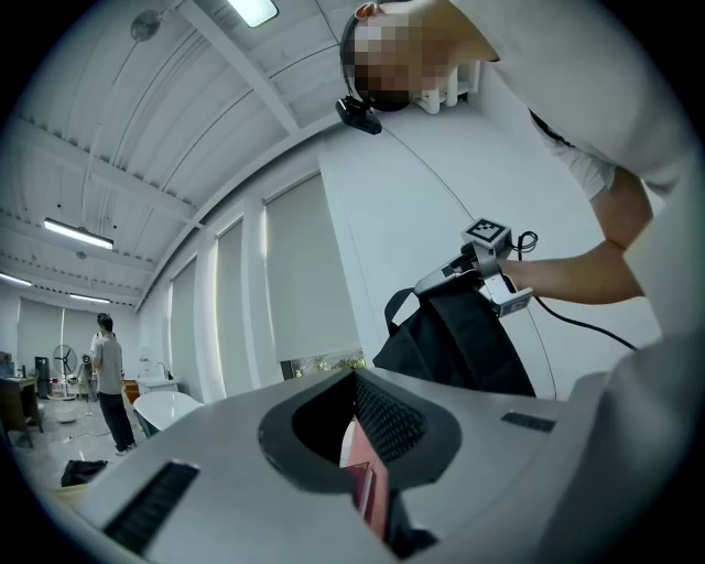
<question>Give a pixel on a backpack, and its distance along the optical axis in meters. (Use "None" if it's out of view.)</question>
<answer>[464, 342], 0.19 m</answer>
